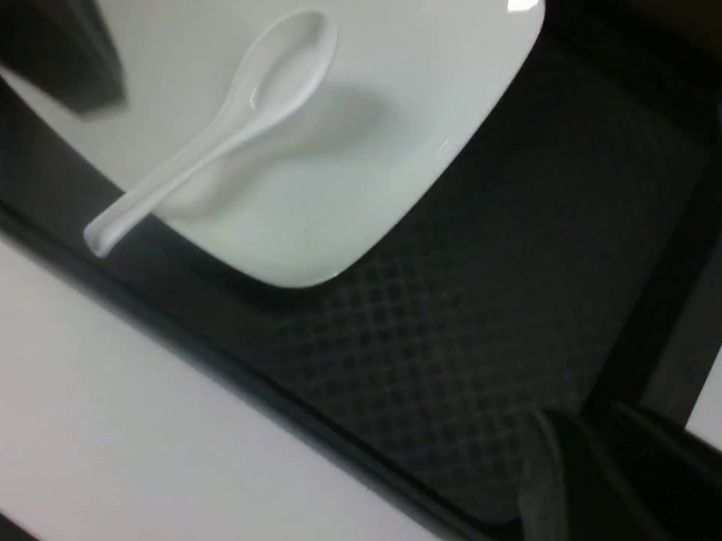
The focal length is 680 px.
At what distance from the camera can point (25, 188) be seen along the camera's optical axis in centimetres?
32.9

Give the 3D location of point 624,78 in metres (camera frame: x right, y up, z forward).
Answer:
(0.154, 0.112, 0.407)

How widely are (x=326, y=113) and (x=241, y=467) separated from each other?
0.613 ft

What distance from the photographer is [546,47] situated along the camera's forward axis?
15.92 inches

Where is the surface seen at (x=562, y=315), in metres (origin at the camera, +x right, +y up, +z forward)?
(0.106, -0.024, 0.361)

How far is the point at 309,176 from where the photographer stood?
35.1 cm

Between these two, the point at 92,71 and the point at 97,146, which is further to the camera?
the point at 97,146

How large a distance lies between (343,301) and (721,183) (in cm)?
22.2

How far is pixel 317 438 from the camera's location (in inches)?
12.65

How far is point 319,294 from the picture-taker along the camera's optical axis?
0.340m

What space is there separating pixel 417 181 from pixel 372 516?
16.4cm

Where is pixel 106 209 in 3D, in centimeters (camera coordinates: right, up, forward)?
(-12.4, 3.0, 33.2)

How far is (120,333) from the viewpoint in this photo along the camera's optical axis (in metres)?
0.322

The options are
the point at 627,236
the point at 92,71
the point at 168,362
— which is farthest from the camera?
the point at 627,236

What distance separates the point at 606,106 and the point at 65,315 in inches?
12.37

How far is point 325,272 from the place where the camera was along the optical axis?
0.321m

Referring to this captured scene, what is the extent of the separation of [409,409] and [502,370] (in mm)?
53

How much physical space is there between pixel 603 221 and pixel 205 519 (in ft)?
0.847

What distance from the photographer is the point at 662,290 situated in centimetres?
36.2

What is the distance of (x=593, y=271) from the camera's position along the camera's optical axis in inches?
14.62

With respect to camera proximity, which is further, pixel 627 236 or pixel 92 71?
pixel 627 236

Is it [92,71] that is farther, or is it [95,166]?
[95,166]

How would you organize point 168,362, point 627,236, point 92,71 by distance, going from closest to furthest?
1. point 92,71
2. point 168,362
3. point 627,236
